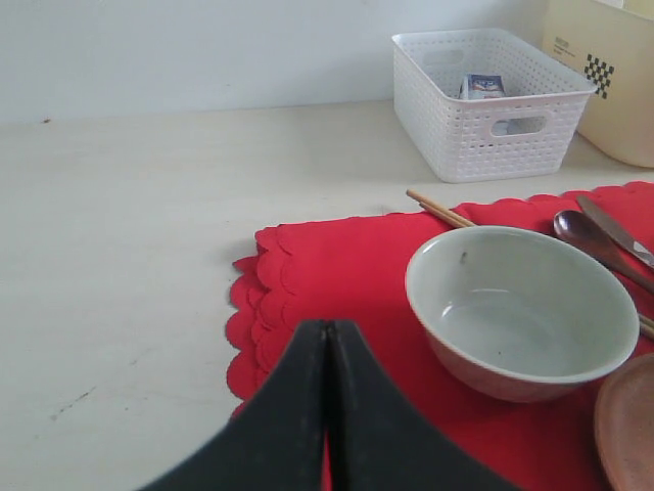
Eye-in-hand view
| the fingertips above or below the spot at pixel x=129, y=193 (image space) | below |
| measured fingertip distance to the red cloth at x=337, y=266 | 0.273 meters |
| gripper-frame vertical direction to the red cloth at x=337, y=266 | down |
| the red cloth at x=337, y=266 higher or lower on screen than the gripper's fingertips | higher |
